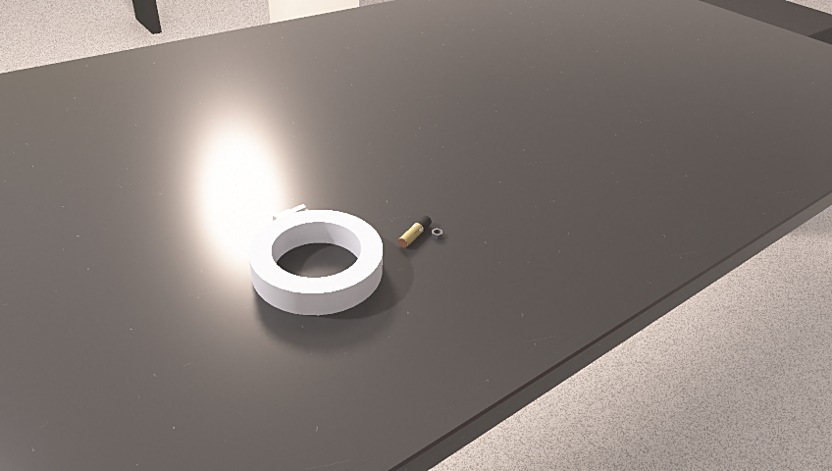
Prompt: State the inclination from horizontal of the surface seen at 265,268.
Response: about 0°

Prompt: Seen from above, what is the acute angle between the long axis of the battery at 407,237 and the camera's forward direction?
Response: about 29°

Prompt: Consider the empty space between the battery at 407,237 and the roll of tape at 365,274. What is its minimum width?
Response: about 2 centimetres

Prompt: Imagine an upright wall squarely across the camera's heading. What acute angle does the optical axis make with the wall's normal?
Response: about 38°

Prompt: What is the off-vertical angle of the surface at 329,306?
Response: about 0°

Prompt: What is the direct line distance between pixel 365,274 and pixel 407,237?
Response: about 8 centimetres

